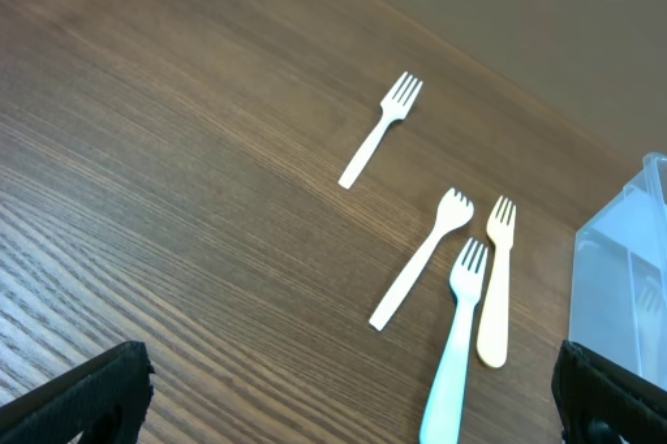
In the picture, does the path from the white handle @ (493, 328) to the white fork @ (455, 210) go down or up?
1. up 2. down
1
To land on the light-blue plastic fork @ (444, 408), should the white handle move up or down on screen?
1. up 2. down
2
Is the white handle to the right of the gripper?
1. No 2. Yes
2
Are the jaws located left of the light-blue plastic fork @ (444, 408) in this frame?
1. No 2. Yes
2
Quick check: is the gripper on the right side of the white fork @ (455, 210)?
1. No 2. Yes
1
